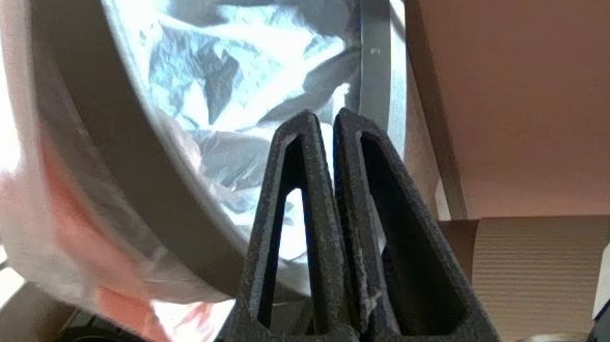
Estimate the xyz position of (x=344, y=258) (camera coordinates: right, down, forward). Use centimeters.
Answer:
(0.5, 1.3, 9.8)

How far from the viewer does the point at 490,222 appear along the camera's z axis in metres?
1.325

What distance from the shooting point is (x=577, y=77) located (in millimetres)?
1172

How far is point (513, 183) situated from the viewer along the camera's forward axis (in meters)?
1.335

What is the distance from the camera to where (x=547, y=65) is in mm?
1178

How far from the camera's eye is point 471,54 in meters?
1.213

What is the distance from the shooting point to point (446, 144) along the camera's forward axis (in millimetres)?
1338

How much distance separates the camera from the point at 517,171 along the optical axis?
131.8cm

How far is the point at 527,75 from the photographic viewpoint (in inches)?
47.23

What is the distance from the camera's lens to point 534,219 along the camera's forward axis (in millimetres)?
1297
